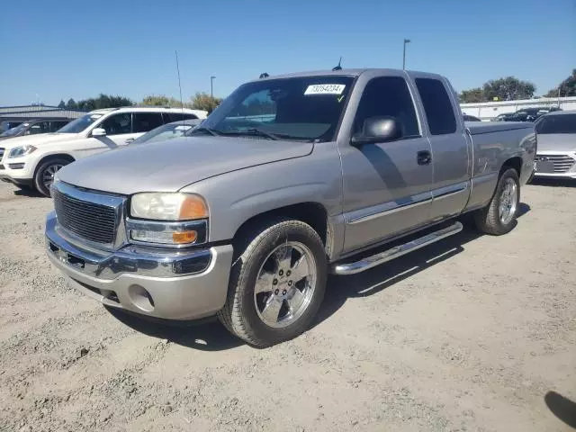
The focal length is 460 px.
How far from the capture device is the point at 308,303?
3.36m

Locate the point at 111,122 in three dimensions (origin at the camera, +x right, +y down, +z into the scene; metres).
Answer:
(-4.03, -2.12, 10.36)

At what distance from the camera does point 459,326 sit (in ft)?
11.4

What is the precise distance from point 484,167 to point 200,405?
408 centimetres

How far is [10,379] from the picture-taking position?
111 inches

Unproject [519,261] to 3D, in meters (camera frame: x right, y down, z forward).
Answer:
(2.54, 0.50, 4.98)

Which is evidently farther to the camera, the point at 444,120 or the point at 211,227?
the point at 444,120

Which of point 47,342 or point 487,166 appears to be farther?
point 487,166

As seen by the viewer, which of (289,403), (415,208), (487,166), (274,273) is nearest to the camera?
(289,403)

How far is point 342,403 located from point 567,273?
3257 millimetres

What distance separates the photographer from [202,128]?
4188 millimetres

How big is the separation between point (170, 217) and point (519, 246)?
4571 millimetres

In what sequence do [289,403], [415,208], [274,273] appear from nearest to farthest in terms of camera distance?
[289,403] < [274,273] < [415,208]

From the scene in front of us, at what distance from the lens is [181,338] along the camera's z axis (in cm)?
333

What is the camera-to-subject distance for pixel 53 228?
3410 millimetres

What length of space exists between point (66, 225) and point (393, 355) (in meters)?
2.45

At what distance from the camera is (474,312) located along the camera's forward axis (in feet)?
12.2

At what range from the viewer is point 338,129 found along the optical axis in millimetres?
3486

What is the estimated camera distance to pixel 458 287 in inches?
167

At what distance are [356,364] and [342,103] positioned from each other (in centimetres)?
198

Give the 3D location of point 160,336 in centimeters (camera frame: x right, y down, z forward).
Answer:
(-94, 89, 338)

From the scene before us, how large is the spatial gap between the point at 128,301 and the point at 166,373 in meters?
0.54

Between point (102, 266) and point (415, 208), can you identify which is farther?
point (415, 208)
